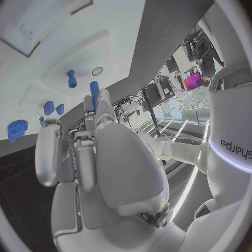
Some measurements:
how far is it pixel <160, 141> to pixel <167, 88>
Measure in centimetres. Close to 109.6 centimeters.
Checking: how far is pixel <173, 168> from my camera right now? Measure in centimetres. About 262.0 centimeters.
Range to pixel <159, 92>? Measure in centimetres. Depth: 115.8 centimeters.
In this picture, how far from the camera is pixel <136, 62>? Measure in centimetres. Its depth is about 18.5 centimeters.
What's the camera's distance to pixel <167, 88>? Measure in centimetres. 119.1 centimeters or so.
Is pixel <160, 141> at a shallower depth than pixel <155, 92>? Yes
